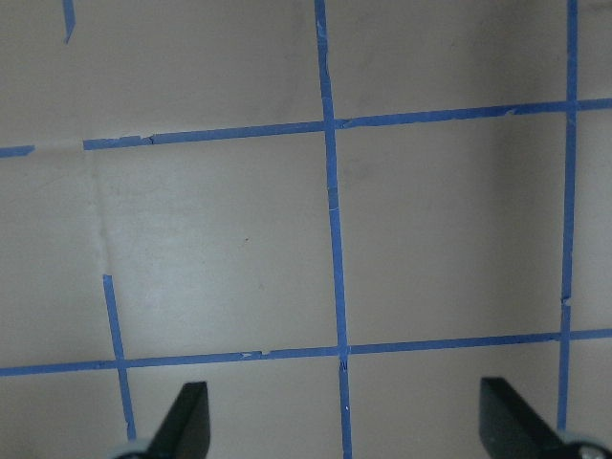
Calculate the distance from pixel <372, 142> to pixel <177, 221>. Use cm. 21.9 centimetres
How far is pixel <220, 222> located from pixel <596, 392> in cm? 46.6 centimetres
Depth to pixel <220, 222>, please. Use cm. 46.8 centimetres
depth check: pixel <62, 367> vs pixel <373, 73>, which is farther Pixel <62, 367>
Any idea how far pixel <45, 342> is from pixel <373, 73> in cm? 46.0 centimetres
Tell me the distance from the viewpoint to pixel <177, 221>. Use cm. 46.8 centimetres
